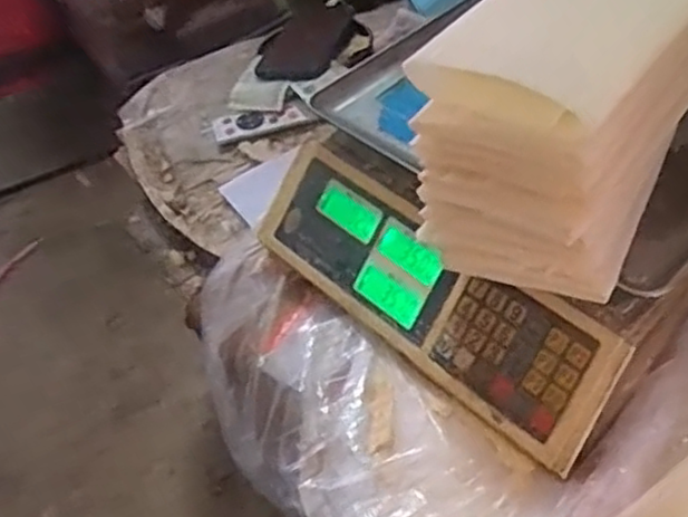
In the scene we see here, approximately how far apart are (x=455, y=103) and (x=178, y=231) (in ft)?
1.44

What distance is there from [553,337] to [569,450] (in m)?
0.07

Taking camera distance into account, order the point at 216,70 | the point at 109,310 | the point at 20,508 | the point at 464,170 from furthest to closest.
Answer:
the point at 109,310 > the point at 20,508 > the point at 216,70 > the point at 464,170

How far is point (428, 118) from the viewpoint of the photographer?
43.9 centimetres

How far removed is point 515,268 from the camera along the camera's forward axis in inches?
17.80

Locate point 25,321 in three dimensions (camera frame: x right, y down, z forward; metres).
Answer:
(-0.510, 0.100, 1.378)

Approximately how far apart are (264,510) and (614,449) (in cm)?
66.2

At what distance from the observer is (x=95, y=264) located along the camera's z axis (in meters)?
1.41

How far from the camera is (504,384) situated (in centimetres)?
49.6

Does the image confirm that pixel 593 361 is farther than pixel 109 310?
No

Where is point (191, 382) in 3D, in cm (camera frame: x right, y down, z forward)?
(-21.9, 18.4, 120.4)

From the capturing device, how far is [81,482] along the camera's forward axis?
1.14m

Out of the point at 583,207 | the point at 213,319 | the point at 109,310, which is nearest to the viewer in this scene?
the point at 583,207

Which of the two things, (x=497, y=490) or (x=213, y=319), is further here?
(x=213, y=319)

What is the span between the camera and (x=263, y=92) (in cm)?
84.6

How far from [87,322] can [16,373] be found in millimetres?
123

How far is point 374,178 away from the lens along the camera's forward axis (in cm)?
59.9

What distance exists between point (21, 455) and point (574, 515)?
0.97 meters

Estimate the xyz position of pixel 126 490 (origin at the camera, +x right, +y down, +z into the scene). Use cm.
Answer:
(-28.2, 31.2, 110.9)

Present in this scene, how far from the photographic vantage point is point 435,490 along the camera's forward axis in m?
0.49

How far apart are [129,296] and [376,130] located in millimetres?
839

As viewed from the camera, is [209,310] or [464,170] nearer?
[464,170]

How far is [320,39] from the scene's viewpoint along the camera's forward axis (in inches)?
36.21
